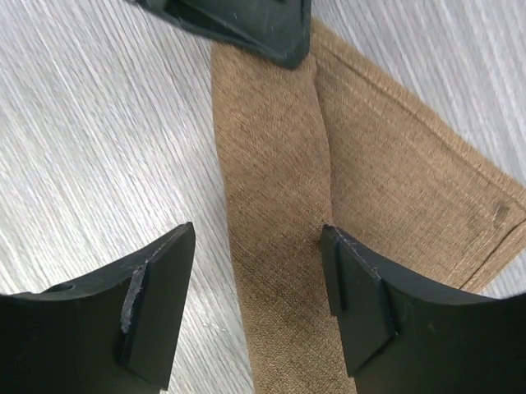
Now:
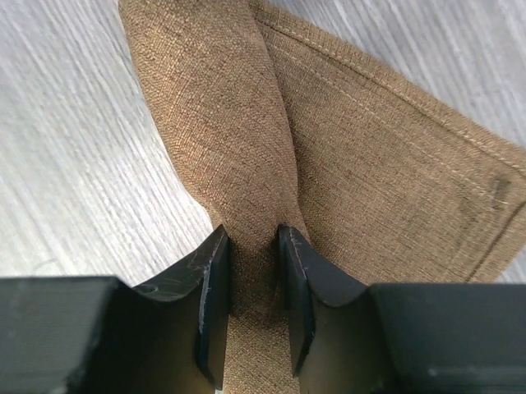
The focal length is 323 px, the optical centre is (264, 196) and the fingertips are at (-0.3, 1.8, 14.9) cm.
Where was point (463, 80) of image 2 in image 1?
[454, 118]
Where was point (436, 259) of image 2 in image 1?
[444, 264]
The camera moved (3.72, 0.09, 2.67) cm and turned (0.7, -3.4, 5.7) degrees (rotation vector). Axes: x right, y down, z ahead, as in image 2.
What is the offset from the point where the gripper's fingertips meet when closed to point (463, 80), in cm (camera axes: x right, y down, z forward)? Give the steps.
Match in image 1: (454, 118)
Lens distortion: small
With the camera's turn undone = (454, 118) rotated by (-0.7, 3.4, -5.7) degrees = (471, 99)
Disparity in y = 99 - 80 = 19 px
Pixels from centre = 99 - 196 = -97 px
Depth = (focal length * move down - pixels from centre * move ahead) / disparity = (323 * 0.09 - (-97) * 2.67) / 19 = (29.07 - (-258.99)) / 19 = 288.06 / 19 = 15.2 cm
Right of the camera ~ 9.5 cm
Down from the camera ~ -5.6 cm
Offset = (right, down, depth) - fingertips = (9.5, -5.6, 15.2) - (-0.3, 1.8, 14.9) = (9.8, -7.4, 0.3) cm
Would closing now pinch that exact spot? no
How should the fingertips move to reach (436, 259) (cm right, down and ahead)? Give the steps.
Match in image 1: (444, 264)
Lens distortion: small
With the camera's turn undone = (444, 264) rotated by (-0.7, 3.4, -5.7) degrees = (477, 251)
Disparity in x = 477 - 436 = 41 px
Pixels from centre = 477 - 264 = 213 px
Depth = (focal length * move right - pixels from centre * move ahead) / disparity = (323 * 3.72 - 213 * 2.67) / 41 = (1201.56 - 568.71) / 41 = 632.85 / 41 = 15.4 cm
Right of the camera = (x - centre x) * depth / focal length = (436 - 264) * 15.4 / 323 = 8.2 cm
Down from the camera = (y - centre y) * depth / focal length = (259 - 196) * 15.4 / 323 = 3.0 cm
Offset = (right, down, depth) - fingertips = (8.2, 3.0, 15.4) - (-0.3, 1.8, 14.9) = (8.5, 1.2, 0.5) cm
Would closing now pinch that exact spot? no
